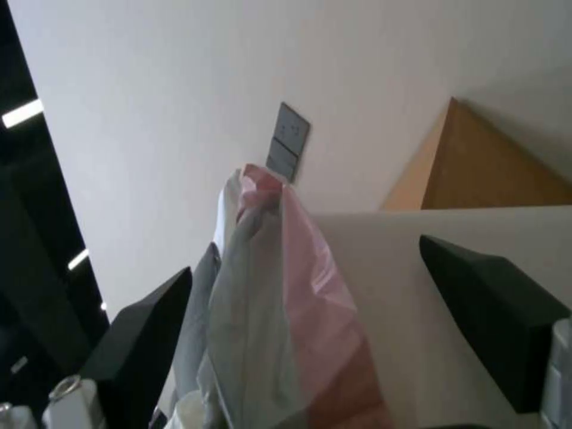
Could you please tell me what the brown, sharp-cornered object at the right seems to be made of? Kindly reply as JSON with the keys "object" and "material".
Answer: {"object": "brown sharp-cornered object", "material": "cardboard or wood"}
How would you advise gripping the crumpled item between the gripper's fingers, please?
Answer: Pinch it gently but securely.
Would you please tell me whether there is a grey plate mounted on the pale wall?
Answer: Yes, there is.
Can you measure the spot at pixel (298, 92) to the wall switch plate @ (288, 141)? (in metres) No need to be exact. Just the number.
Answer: 0.12
